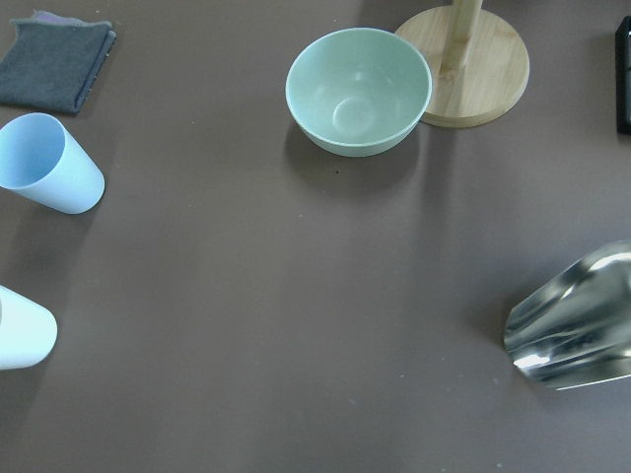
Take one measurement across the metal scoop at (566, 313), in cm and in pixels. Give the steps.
Physical size ≈ 9.5 cm
Edges: (566, 268), (566, 388)
Size in pixels = 388 − 268 = 120 px
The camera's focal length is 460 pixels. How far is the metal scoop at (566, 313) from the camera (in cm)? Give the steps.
Depth = focal length × physical size / size in pixels = 460 × 9.5 / 120 = 36.4 cm
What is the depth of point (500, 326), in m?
0.39
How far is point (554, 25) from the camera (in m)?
0.49
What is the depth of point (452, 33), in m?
0.44
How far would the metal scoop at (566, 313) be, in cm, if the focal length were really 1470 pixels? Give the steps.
Depth = focal length × physical size / size in pixels = 1470 × 9.5 / 120 = 116.4 cm
